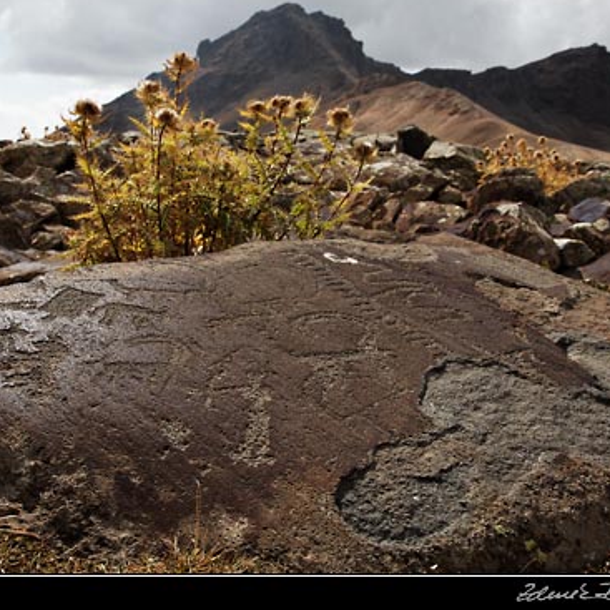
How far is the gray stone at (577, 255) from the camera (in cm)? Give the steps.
Opposite edges: (558, 253), (596, 253)
Actual span ≈ 33.3 cm
Span in pixels = 596 - 558 = 38 px
Focal length ≈ 760 px
Depth = focal length * actual span / span in pixels = 760 * 33.3 / 38 = 666.0 cm
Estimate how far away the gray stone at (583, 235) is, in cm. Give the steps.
Opposite edges: (568, 228), (605, 251)
Actual span ≈ 41.0 cm
Span in pixels = sqrt((605 - 568)^2 + (251 - 228)^2) = 44 px
Depth = focal length * actual span / span in pixels = 760 * 41.0 / 44 = 708.2 cm
